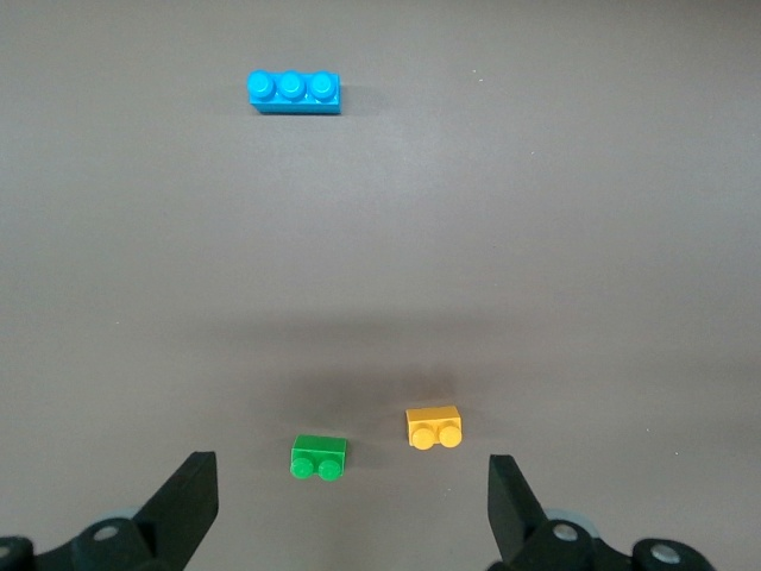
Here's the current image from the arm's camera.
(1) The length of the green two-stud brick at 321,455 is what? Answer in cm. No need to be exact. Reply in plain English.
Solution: At its longest, the green two-stud brick at 321,455 measures roughly 6 cm.
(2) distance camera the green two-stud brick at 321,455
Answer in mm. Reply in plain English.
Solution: Measured from the camera, the green two-stud brick at 321,455 is 541 mm away.
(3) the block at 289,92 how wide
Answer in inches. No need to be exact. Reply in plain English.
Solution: The block at 289,92 is approximately 2 in in width.
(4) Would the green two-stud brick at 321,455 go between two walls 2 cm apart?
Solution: no
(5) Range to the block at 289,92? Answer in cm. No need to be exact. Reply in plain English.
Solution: The block at 289,92 has a depth from the camera of 47 cm.
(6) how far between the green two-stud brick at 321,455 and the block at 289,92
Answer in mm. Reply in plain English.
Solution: The real-world distance between the green two-stud brick at 321,455 and the block at 289,92 is approximately 404 mm.
